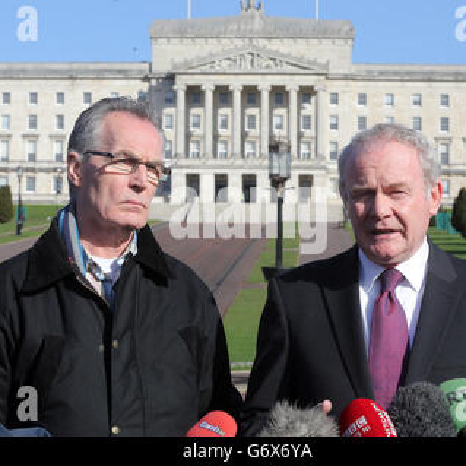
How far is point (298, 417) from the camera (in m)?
2.12
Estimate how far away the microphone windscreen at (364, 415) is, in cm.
223.8
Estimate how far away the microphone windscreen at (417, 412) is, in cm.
228.5
